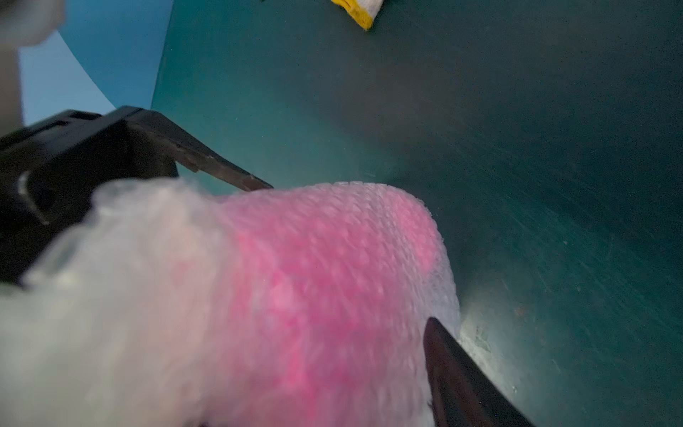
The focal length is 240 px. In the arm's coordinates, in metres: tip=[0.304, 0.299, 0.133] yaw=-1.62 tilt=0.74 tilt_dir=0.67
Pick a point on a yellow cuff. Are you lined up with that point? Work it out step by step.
Yellow cuff: pixel (366, 20)
Going straight down, the gripper lands at: (416, 279)
Gap right in the image ≈ -0.039 m
Gap up in the image ≈ 0.217 m
Image right, in the arm's axes = (cos(yaw), sin(yaw)) = (cos(-1.62), sin(-1.62)) = (-0.049, -0.999)
Image up, in the arm's axes = (-sin(yaw), cos(yaw)) = (0.999, -0.049)
Move = gap right · image right + gap up · image up = -0.039 · (-0.049, -0.999) + 0.217 · (0.999, -0.049) = (0.219, 0.028) m
Goal = tip + move = (0.304, 0.299) + (0.219, 0.028) = (0.523, 0.327) m
Distance to move = √(0.219² + 0.028²) = 0.221 m
Lined up (within 0.02 m)? 0.221 ≥ 0.02, so no
